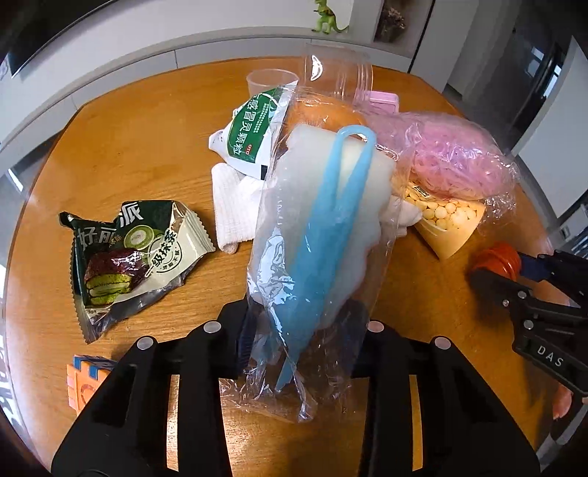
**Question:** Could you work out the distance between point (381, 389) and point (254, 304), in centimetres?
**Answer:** 5.6 centimetres

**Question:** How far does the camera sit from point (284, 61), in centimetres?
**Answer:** 29.5 centimetres

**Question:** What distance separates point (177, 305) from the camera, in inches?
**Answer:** 4.4 inches

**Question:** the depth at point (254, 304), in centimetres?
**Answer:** 8.5 centimetres

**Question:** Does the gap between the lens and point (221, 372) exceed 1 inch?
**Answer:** Yep

